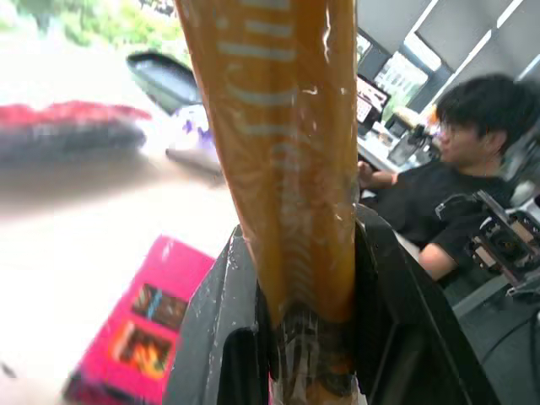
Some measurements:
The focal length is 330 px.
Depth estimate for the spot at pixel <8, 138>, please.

From the viewpoint of this photo, the spot at pixel <8, 138> is 0.303 m away.

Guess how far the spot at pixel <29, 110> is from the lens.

The distance from the camera to the spot at pixel <29, 110> is 0.319 m.

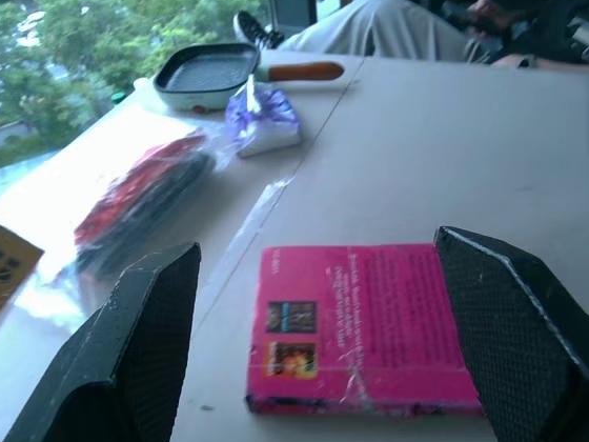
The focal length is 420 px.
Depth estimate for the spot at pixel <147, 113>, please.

From the viewpoint of this photo, the spot at pixel <147, 113> is 0.656 m away.

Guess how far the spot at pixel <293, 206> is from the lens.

The distance from the camera to the spot at pixel <293, 206> is 0.462 m.

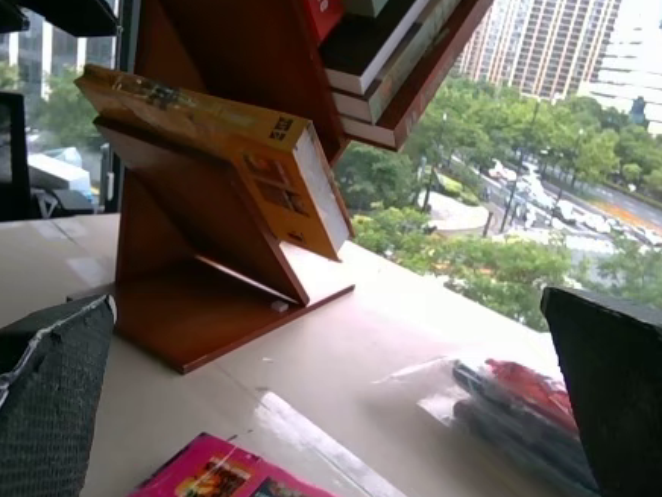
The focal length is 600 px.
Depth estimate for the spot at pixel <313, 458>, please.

From the viewpoint of this photo, the spot at pixel <313, 458> is 0.397 m away.

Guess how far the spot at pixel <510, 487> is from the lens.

The distance from the camera to the spot at pixel <510, 487> is 0.407 m.

